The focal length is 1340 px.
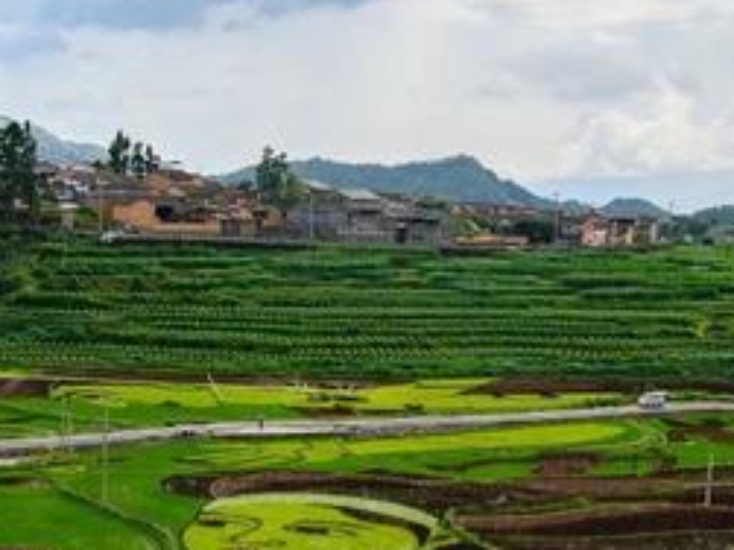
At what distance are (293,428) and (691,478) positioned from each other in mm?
21314

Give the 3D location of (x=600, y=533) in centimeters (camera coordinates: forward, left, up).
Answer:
(4832, -841, -934)

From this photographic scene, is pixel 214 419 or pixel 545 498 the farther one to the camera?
pixel 214 419

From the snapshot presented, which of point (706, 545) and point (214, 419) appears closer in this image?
point (706, 545)

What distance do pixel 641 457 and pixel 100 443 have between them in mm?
26317

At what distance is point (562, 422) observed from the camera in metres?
75.7

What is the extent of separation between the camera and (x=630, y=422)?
75833 mm

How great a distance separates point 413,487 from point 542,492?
5.29 meters

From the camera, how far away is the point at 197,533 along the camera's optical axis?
1900 inches

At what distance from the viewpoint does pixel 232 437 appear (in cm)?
6719

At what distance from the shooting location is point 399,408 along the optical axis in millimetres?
78737

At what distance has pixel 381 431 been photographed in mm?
71349

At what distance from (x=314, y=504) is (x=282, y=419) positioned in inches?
789

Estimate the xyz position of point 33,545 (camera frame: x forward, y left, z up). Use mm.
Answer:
(45858, 11441, -9308)

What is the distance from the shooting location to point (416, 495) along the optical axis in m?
54.3

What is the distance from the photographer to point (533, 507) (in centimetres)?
5292

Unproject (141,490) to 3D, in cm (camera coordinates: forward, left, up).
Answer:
(5448, 917, -879)

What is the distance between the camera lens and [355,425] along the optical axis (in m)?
72.3

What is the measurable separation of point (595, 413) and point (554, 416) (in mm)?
2942

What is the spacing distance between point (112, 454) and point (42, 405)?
47.7ft

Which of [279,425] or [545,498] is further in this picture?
[279,425]
